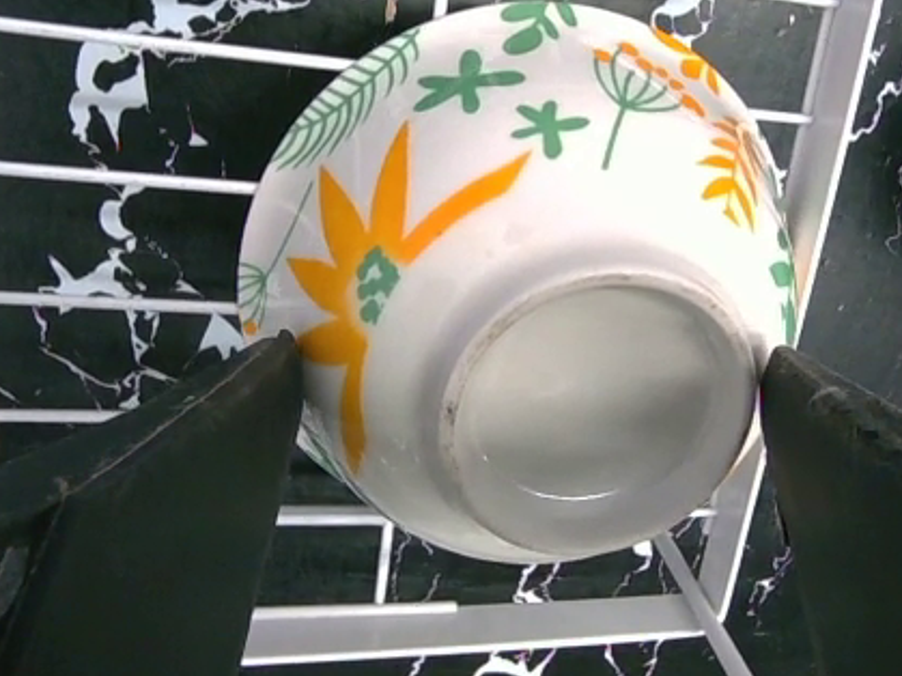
will need to grip the yellow leaf-patterned bowl, how wide is it
(Unit: centimetres) Digits only. Answer: 8.9
